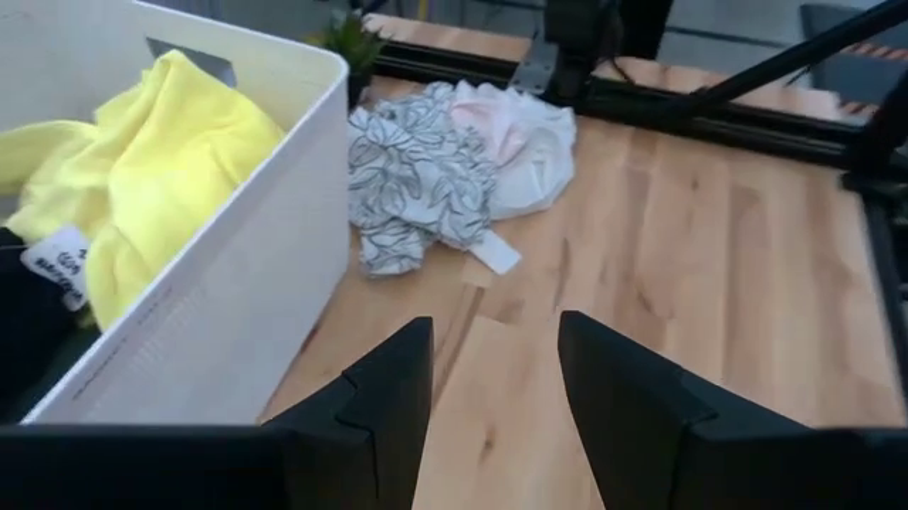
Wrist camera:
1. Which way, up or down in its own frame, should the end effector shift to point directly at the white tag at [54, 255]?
down
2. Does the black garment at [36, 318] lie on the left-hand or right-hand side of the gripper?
left
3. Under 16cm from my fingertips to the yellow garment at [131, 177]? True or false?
false
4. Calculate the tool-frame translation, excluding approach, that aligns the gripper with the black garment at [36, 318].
26.0cm left and 6.9cm down
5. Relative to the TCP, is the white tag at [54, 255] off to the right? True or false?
false
